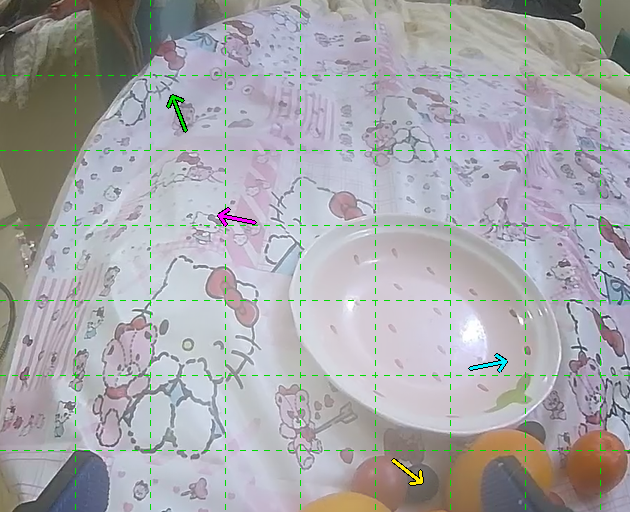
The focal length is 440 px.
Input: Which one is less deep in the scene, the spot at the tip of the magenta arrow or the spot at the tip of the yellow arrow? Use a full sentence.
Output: Out of the spot at the tip of the magenta arrow and the spot at the tip of the yellow arrow, closest to the camera is the spot at the tip of the yellow arrow.
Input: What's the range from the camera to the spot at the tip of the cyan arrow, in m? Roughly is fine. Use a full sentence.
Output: Looking through the camera, the spot at the tip of the cyan arrow is about 0.29 m away.
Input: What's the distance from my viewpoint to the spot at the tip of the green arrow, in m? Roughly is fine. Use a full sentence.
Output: The spot at the tip of the green arrow has a depth from the camera of 0.45 m.
